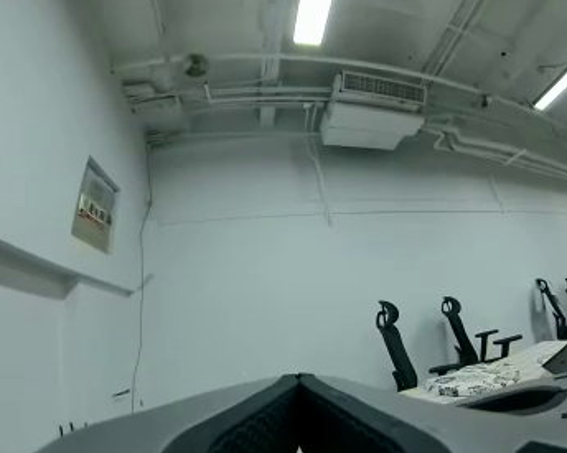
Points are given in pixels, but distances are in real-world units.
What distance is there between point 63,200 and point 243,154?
1.683 metres

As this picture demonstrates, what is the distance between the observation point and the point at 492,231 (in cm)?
251.8

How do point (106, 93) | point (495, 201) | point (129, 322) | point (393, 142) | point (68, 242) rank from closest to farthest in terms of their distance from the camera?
1. point (68, 242)
2. point (106, 93)
3. point (129, 322)
4. point (393, 142)
5. point (495, 201)

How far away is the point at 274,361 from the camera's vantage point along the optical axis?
1780mm

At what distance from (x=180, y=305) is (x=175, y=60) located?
1.863 m

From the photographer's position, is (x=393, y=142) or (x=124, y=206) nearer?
(x=124, y=206)

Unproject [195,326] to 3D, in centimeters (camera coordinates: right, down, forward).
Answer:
(-71.5, 79.4, 182.8)

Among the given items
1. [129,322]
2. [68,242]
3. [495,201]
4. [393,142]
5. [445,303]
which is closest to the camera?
[68,242]

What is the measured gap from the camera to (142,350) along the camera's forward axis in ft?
5.599

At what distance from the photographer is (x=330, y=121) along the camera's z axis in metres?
2.162

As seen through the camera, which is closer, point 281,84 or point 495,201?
point 281,84

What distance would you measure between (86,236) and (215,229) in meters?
1.044

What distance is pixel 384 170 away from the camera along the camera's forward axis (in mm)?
2619

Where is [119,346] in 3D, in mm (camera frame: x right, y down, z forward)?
(-1222, 852, 1509)

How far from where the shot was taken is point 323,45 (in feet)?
6.495

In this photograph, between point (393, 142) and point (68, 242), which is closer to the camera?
point (68, 242)

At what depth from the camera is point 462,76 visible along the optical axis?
2.365m

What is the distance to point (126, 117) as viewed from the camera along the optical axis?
5.945 feet

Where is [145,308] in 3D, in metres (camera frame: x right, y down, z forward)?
(-1.149, 0.658, 1.840)

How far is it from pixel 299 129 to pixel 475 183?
2.364m

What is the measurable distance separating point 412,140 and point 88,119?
3230mm

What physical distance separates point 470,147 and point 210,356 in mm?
3394

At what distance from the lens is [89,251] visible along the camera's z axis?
1.293 m
